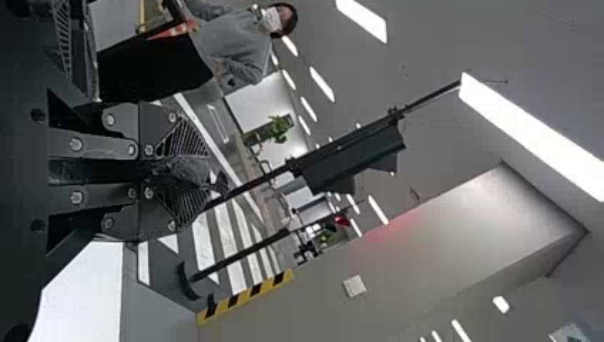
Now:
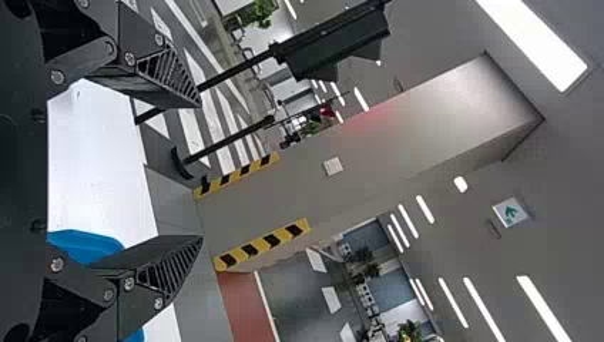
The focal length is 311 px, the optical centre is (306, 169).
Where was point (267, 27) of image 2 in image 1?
[283, 142]
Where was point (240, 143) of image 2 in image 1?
[253, 257]
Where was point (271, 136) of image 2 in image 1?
[285, 246]
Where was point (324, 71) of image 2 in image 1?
[341, 185]
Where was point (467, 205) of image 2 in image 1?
[516, 332]
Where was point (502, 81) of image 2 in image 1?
[528, 191]
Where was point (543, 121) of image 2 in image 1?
[587, 234]
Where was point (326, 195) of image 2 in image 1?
[349, 323]
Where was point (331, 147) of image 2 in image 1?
[351, 264]
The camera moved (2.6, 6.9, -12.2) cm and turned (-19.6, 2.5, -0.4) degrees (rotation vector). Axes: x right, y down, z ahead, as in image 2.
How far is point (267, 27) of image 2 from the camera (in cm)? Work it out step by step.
Match in image 1: (283, 142)
Lens distortion: small
Corrected for the turn = (283, 142) rotated by (19.6, -2.5, 0.4) degrees = (267, 26)
Shift in y = 26 - 27 = -1 px, too small to triangulate
Depth ≈ 911.6 cm
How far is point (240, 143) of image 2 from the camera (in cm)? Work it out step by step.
Match in image 1: (253, 257)
Lens distortion: small
Corrected for the turn = (253, 257) rotated by (19.6, -2.5, 0.4) degrees = (241, 148)
Shift in y = 148 - 143 = 5 px, too small to triangulate
Depth ≈ 522.5 cm
